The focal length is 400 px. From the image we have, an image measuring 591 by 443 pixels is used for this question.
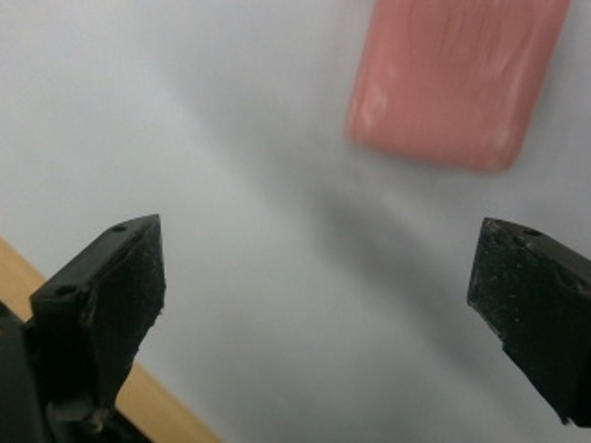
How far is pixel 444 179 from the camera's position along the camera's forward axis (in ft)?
0.499

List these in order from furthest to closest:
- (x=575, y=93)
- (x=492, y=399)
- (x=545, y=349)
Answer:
(x=492, y=399), (x=575, y=93), (x=545, y=349)

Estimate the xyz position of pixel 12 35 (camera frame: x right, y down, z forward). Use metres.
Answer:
(-0.117, -0.077, 0.159)

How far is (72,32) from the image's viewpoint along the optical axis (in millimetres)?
156

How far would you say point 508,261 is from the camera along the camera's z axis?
0.283 feet

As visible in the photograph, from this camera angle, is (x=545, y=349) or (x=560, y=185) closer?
(x=545, y=349)

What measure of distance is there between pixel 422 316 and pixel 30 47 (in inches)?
7.65

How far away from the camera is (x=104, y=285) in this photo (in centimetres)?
5.9

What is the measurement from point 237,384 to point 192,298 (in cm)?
4.4

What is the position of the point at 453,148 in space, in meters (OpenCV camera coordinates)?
(0.047, -0.022, 0.122)

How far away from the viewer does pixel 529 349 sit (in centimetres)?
8.1

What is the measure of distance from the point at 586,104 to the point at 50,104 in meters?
0.204

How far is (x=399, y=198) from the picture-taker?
155 mm

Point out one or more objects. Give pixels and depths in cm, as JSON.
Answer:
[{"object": "pink soap bar", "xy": [449, 78], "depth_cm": 11.7}]

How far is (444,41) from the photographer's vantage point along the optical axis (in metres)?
0.116

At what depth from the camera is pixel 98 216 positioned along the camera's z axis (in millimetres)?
170

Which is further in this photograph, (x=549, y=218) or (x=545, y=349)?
(x=549, y=218)

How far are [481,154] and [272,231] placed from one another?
0.080 meters
